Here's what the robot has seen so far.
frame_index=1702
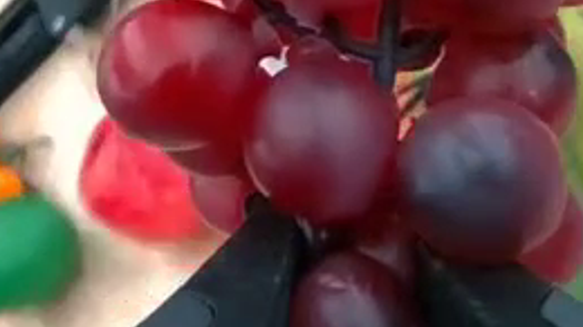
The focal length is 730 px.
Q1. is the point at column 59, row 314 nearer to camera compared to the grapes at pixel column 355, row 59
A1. no

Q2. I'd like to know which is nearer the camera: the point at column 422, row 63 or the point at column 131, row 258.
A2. point at column 422, row 63

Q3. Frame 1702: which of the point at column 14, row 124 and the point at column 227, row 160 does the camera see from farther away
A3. point at column 14, row 124

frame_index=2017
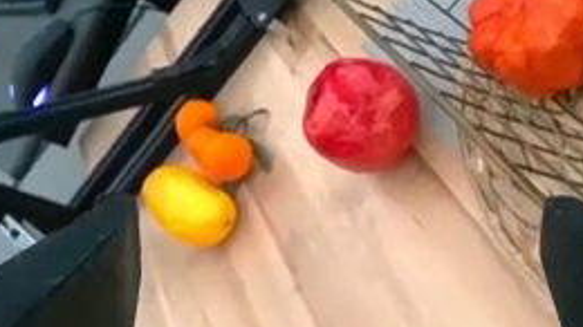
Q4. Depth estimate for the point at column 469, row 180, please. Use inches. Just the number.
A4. 18.4

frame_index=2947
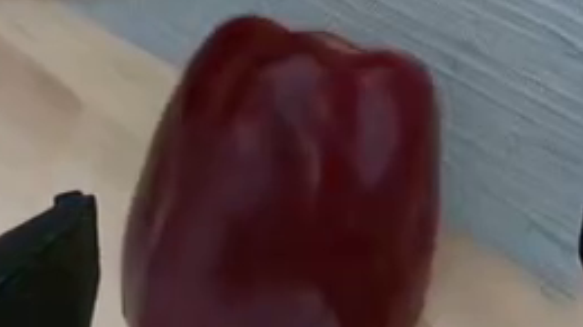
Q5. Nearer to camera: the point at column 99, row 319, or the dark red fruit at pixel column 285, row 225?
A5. dark red fruit at pixel column 285, row 225

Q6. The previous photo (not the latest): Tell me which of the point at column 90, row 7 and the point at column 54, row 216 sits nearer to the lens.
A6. point at column 54, row 216

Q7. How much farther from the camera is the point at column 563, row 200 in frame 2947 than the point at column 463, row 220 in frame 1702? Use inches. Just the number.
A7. 3.7

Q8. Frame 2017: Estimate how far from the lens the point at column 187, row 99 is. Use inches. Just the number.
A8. 28.8

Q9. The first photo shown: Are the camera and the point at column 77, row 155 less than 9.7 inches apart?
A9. no

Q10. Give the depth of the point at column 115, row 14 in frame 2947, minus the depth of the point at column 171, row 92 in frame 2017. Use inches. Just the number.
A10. -19.8

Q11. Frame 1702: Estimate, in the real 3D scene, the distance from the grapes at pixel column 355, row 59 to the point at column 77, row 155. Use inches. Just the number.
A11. 17.5

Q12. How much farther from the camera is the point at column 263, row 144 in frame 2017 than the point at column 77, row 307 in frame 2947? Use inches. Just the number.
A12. 21.7

